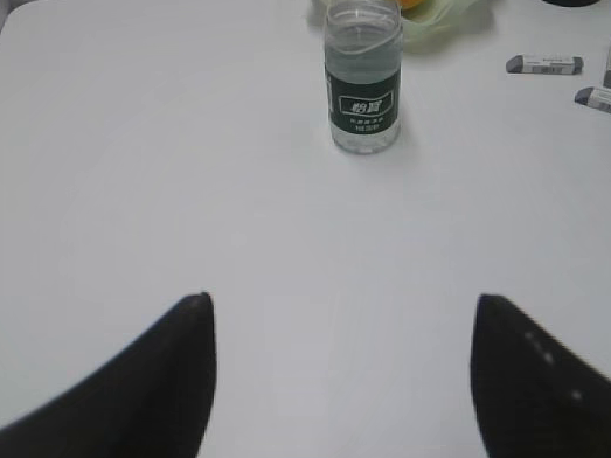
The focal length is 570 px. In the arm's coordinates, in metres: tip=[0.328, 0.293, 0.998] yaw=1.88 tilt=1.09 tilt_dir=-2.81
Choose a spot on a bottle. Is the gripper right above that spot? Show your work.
Bottle: at (363, 39)
Going straight down, the gripper lands: below the image
Gap right in the image ~ 0.014 m
Gap up in the image ~ 0.290 m
Image right, in the arm's axes = (cos(yaw), sin(yaw)) = (cos(1.88), sin(1.88)) = (-0.304, 0.953)
Image up, in the arm's axes = (-sin(yaw), cos(yaw)) = (-0.953, -0.304)
Move = gap right * image right + gap up * image up = 0.014 * (-0.304, 0.953) + 0.290 * (-0.953, -0.304) = (-0.281, -0.075) m
New position = tip + move = (0.328, 0.293) + (-0.281, -0.075) = (0.047, 0.218) m
Distance to move = sqrt((-0.281)**2 + (-0.075)**2) = 0.291 m
Lined up (within 0.02 m)? 0.291 >= 0.02, so no
